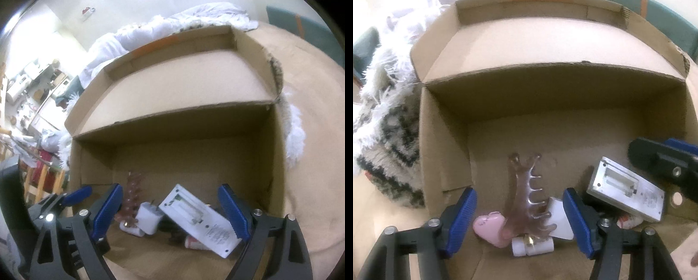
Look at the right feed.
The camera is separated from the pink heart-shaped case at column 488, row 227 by 15.7 cm.
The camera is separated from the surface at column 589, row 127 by 20.6 cm.
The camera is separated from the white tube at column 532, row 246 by 15.3 cm.
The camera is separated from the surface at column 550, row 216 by 16.2 cm.
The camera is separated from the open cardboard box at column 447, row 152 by 13.3 cm.
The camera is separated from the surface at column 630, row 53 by 13.0 cm.
